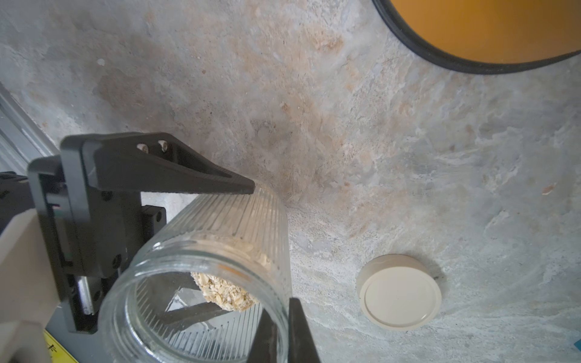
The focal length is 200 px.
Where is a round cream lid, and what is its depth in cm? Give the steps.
Pixel: (398, 291)
Edges: (373, 259), (419, 326)
Size in pixels = √((419 - 373)² + (326 - 259)²) = 81 px
Physical size ≈ 8.6 cm
Depth = focal length × physical size / size in pixels = 200 × 8.6 / 81 = 21.2 cm
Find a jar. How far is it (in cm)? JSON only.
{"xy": [146, 329], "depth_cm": 10.7}
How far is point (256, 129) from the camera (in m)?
0.214
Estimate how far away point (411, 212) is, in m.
0.211
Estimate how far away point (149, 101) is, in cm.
22.6
